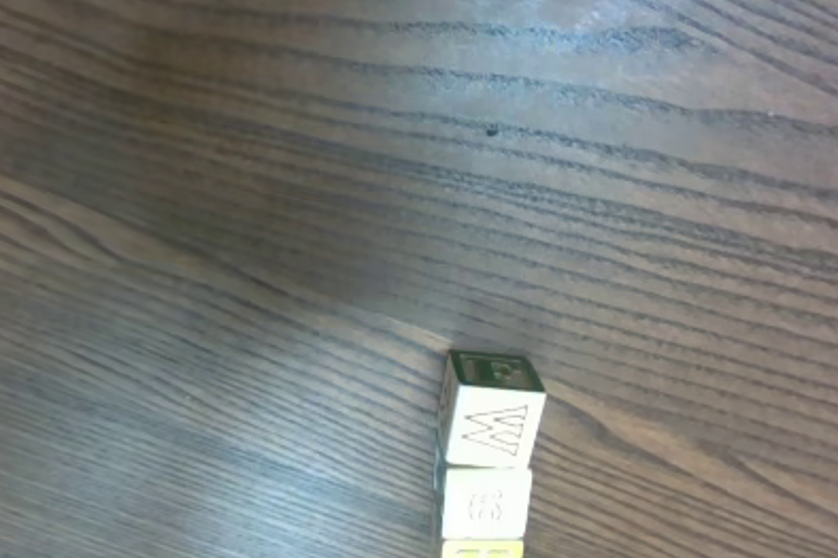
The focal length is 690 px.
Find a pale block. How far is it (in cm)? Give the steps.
Pixel: (492, 384)
Edges: (488, 465), (496, 354)
Apparent span = sqrt((496 - 488)**2 + (465 - 354)**2) = 111 px
Actual span ~ 4.0 cm
Depth = focal length * actual span / apparent span = 690 * 4.0 / 111 = 24.9 cm
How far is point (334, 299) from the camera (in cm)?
24.9
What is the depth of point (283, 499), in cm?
28.6
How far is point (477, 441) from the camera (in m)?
0.238
